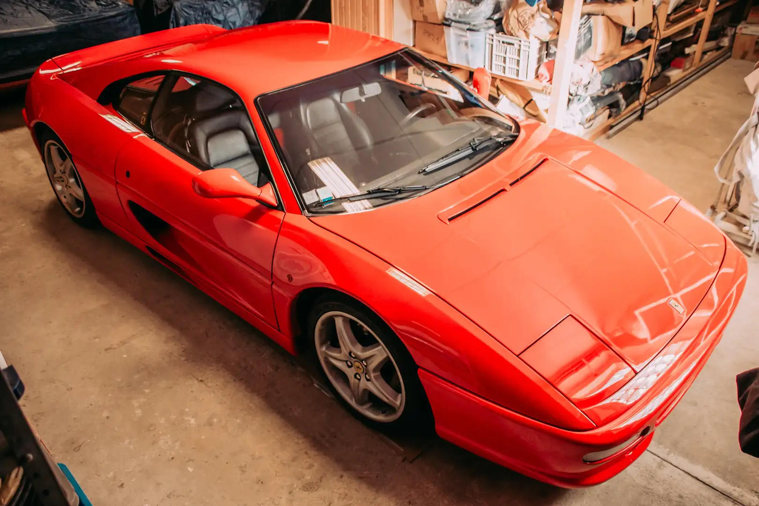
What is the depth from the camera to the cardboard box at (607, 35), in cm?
400.4
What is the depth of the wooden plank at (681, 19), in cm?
494.5
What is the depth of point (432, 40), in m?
4.383
